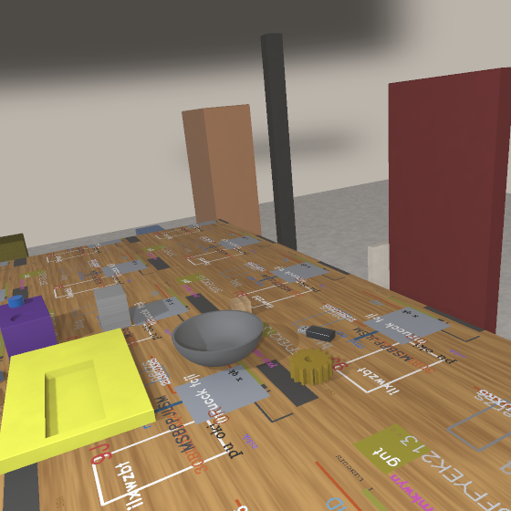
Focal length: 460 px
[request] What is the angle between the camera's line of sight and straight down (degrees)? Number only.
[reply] 73
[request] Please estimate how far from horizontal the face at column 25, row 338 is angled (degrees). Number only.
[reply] 90
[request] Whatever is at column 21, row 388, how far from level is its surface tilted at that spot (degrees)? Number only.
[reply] 0
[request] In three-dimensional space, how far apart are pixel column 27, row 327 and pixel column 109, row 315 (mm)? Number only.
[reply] 93
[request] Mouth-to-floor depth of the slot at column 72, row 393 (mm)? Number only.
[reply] 9
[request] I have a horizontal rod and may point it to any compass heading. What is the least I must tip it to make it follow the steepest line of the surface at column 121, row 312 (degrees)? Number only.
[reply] 90
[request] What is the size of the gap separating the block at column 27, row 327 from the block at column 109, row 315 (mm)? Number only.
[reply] 54
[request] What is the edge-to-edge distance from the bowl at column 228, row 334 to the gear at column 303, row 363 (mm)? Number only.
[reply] 38
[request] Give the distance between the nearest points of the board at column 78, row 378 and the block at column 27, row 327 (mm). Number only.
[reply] 13
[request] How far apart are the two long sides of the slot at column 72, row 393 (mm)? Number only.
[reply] 48
